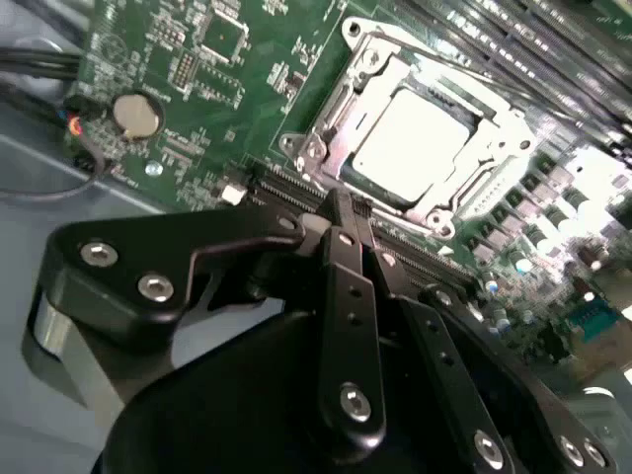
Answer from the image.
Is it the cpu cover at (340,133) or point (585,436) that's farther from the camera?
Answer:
cpu cover at (340,133)
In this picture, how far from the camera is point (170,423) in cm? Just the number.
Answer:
5.5
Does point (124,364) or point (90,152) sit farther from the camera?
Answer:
point (90,152)
